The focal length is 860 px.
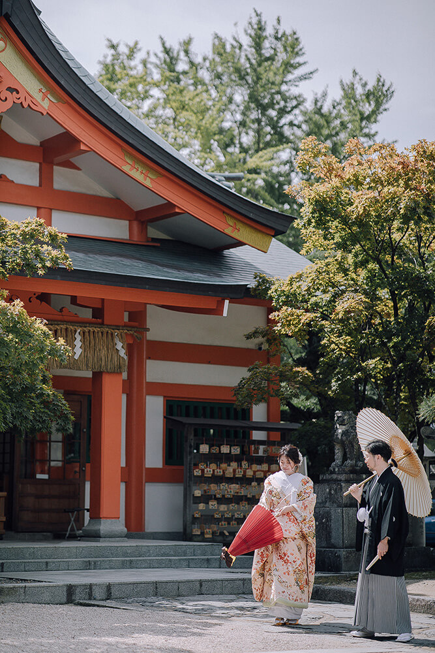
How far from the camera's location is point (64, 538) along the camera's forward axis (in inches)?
534

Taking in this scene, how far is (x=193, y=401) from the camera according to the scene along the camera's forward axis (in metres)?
14.7

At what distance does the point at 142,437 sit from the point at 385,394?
3.99 meters

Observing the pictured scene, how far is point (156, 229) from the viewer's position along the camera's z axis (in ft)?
48.4

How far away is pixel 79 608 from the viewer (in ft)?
26.4

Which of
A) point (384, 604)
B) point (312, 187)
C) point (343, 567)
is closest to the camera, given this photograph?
point (384, 604)

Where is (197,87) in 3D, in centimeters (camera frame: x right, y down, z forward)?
(-88, -1039, 3762)

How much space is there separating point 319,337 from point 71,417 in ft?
25.2

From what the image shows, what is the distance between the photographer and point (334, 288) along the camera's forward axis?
13.1 meters

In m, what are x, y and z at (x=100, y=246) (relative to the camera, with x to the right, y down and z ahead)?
(-1.78, -1.22, 13.20)

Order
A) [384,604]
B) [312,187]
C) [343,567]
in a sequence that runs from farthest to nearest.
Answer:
[312,187] → [343,567] → [384,604]

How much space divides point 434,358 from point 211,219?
4.14 metres

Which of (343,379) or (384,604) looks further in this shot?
(343,379)

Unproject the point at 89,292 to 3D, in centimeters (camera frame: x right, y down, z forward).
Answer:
(-177, -47, 1196)

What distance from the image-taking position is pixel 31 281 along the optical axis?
37.8 feet

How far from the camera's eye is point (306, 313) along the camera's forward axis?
13.5 m

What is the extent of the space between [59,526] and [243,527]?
670cm

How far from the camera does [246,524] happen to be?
7875 millimetres

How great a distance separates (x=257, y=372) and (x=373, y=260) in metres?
2.68

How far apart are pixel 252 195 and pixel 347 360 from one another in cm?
2193

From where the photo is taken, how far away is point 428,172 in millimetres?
12000

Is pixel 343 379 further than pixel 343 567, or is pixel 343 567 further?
pixel 343 379

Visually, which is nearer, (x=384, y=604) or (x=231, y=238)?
(x=384, y=604)
